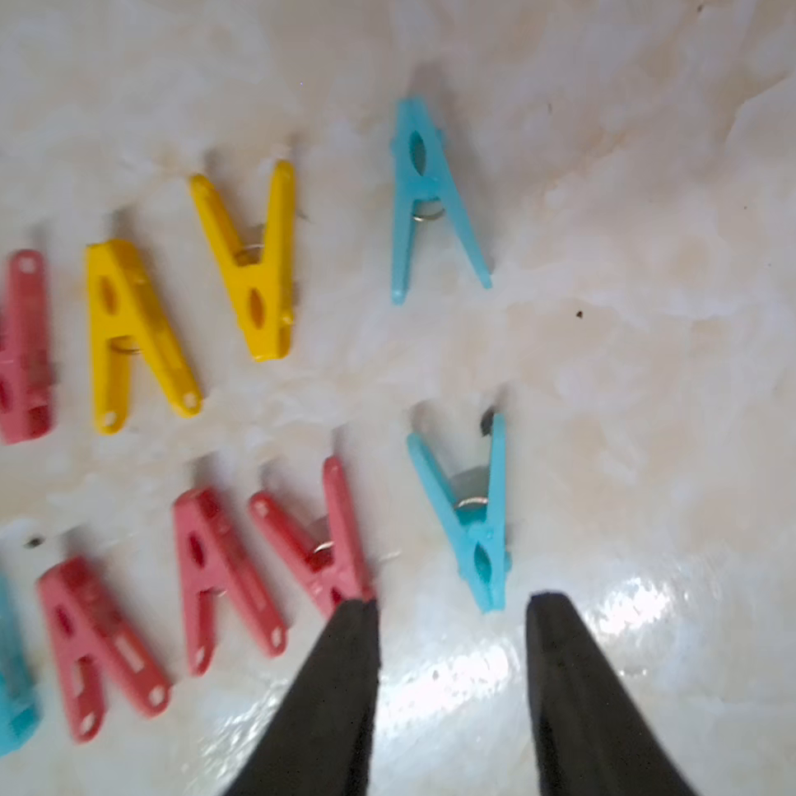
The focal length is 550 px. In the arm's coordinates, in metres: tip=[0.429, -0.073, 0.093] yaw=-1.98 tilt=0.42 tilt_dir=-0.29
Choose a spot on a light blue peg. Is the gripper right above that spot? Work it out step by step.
Light blue peg: pixel (467, 517)
Going straight down, the gripper lands at: (460, 489)
Offset right in the picture: about 0.002 m
Offset up in the picture: about -0.007 m
Picture right, in the arm's axes = (cos(yaw), sin(yaw)) = (cos(-1.98), sin(-1.98)) = (-0.398, -0.917)
Picture up, in the arm's axes = (-sin(yaw), cos(yaw)) = (0.917, -0.398)
Move = offset right * picture right + offset up * picture up = 0.002 * (-0.398, -0.917) + (-0.007) * (0.917, -0.398) = (-0.007, 0.001) m
New position = tip + move = (0.429, -0.073) + (-0.007, 0.001) = (0.422, -0.072) m
Distance to move = sqrt((-0.007)^2 + 0.001^2) = 0.007 m
Lined up (within 0.02 m)? 0.007 < 0.02, so yes
